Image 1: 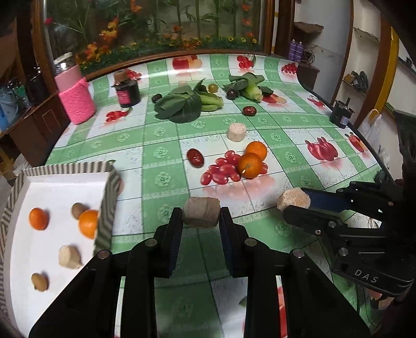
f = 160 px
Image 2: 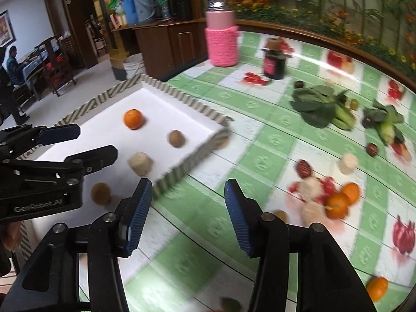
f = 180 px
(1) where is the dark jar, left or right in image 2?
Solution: right
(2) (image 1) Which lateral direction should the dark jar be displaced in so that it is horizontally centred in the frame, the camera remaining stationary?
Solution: right
